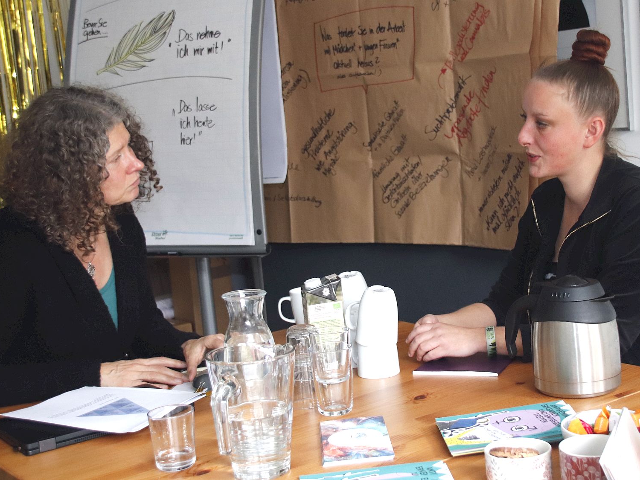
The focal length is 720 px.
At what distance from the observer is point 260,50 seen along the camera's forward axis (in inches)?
96.7

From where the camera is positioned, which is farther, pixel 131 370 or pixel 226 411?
pixel 131 370

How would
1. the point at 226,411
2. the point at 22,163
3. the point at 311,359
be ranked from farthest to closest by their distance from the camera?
the point at 22,163, the point at 311,359, the point at 226,411

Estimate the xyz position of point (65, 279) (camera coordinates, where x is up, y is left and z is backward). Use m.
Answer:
(-0.09, 0.59, -1.67)

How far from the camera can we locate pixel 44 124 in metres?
1.77

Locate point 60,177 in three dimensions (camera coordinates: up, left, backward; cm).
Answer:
(15, 63, -175)

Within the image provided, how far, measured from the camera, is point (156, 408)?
110 cm

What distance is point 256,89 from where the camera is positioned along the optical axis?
2431mm

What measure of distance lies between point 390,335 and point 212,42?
1.54m

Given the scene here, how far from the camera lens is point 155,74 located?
2613mm

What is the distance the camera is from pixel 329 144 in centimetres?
280

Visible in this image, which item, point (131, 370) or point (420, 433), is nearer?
point (420, 433)

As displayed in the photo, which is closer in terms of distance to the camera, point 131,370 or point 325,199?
point 131,370

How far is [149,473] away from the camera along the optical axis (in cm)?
102

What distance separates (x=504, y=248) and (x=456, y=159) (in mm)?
341

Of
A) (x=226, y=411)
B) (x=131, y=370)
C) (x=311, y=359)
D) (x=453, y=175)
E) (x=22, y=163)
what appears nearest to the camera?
(x=226, y=411)

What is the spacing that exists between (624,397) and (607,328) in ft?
0.38

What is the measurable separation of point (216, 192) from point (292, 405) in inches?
60.6

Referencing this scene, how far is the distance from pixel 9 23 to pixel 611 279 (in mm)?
2810

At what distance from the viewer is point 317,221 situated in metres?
2.92

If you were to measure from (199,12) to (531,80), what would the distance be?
51.7 inches

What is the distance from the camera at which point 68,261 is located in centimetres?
168

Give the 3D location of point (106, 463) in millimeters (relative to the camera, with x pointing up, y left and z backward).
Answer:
(-333, 318, -1075)
